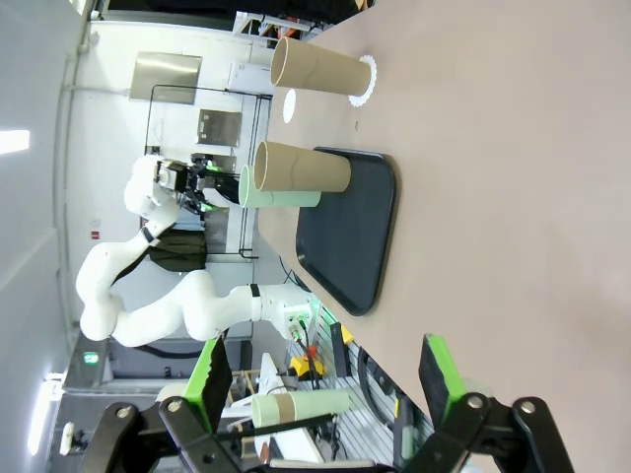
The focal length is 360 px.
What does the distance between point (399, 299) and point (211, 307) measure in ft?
2.07

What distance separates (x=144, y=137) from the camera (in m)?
3.73

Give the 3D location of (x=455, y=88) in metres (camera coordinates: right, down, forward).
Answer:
(0.170, -0.196, 0.384)

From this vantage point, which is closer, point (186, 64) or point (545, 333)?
point (545, 333)

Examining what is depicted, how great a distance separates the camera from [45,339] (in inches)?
118.04

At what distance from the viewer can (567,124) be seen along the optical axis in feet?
0.83

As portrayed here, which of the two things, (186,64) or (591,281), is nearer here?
(591,281)

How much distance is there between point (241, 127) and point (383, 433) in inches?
159.18

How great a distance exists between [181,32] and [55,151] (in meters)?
2.03

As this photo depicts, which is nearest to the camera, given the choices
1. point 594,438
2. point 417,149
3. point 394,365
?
point 594,438

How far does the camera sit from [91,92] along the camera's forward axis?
331.1 centimetres

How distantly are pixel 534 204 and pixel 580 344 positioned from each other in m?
0.14

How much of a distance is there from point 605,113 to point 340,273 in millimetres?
505

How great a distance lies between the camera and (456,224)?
39.2cm

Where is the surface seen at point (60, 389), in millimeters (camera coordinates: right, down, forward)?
(-2747, 1514, 2906)

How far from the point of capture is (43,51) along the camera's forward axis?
223.8 centimetres

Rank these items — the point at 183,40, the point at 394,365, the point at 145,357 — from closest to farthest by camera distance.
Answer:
the point at 394,365 → the point at 183,40 → the point at 145,357

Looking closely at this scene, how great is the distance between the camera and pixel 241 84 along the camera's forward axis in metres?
3.89

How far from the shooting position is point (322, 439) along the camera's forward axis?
0.97 metres

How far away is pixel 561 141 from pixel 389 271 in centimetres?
30.7

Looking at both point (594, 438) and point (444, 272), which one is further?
point (444, 272)

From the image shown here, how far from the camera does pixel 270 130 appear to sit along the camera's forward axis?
109.2cm

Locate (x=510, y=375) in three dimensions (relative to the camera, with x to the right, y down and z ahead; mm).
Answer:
(197, 130, 312)
